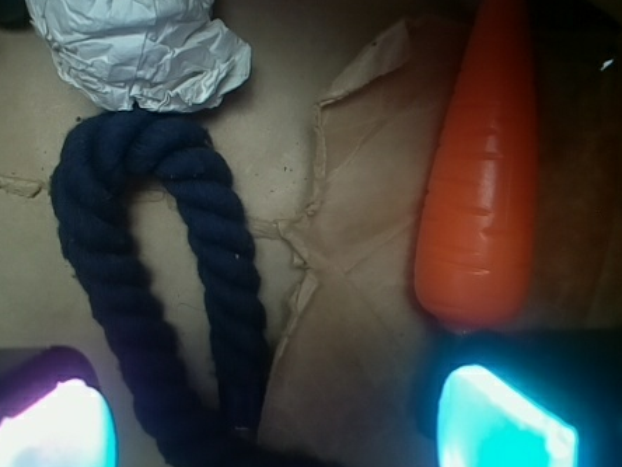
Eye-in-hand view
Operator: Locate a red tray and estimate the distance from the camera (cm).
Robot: I can't tell, because I don't see any red tray.
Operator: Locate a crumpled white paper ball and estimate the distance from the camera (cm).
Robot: [128, 3], 9 centimetres
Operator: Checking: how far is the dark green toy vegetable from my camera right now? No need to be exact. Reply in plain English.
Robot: This photo doesn't show any dark green toy vegetable.
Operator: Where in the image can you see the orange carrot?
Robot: [481, 173]
